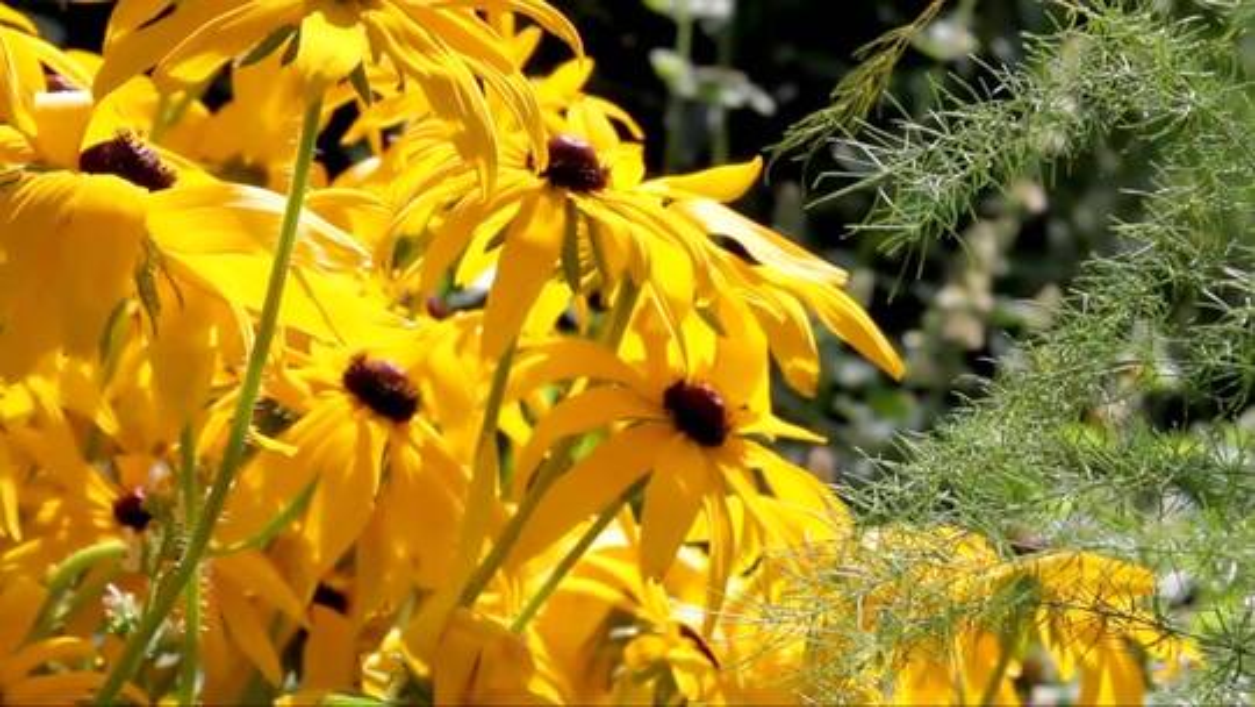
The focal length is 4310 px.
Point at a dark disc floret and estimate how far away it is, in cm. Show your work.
Location: (126, 161)
Edge pixels: (84, 150), (173, 175)
Span in the image = √((173 - 84)² + (175 - 150)²) = 92 px
Actual span ≈ 1.9 cm
Distance from the camera = focal length · actual span / span in the image = 4310 · 1.9 / 92 = 89.0 cm
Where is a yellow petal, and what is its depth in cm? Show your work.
Location: (524, 268)
Edge pixels: (489, 356), (554, 191)
Span in the image = √((554 - 489)² + (356 - 191)²) = 177 px
Actual span ≈ 3.5 cm
Distance from the camera = focal length · actual span / span in the image = 4310 · 3.5 / 177 = 85.2 cm
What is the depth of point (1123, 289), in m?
0.815
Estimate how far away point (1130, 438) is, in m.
0.813
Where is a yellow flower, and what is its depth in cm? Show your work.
Location: (656, 431)
Edge pixels: (517, 484), (765, 387)
Span in the image = √((765 - 517)² + (484 - 387)²) = 266 px
Actual span ≈ 5.6 cm
Distance from the camera = focal length · actual span / span in the image = 4310 · 5.6 / 266 = 90.7 cm
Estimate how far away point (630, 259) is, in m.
0.852
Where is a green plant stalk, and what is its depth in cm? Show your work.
Location: (549, 463)
Edge pixels: (468, 605), (637, 284)
Span in the image = √((637 - 468)² + (605 - 284)²) = 363 px
Actual span ≈ 7.4 cm
Distance from the camera = focal length · actual span / span in the image = 4310 · 7.4 / 363 = 87.9 cm
